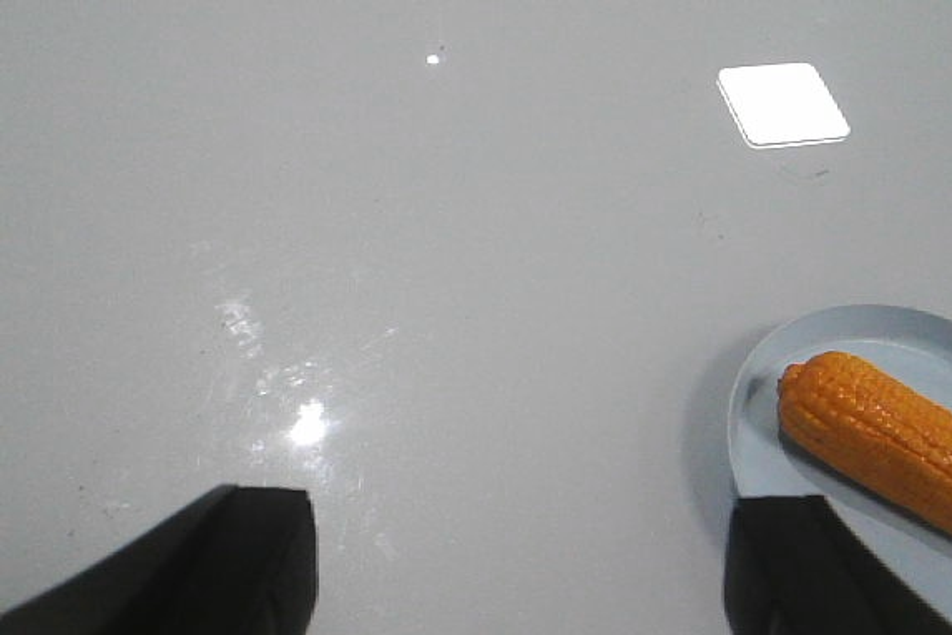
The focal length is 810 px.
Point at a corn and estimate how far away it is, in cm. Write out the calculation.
Position in the image: (894, 441)
Edges: (897, 504), (951, 414)
Size in the image = sqrt((951 - 897)**2 + (504 - 414)**2) = 105 px
True size ~ 4.7 cm
Distance = focal length * true size / size in the image = 810 * 4.7 / 105 = 36.3 cm
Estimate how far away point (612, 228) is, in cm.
47.1
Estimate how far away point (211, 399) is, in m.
0.390
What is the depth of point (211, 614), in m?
0.085
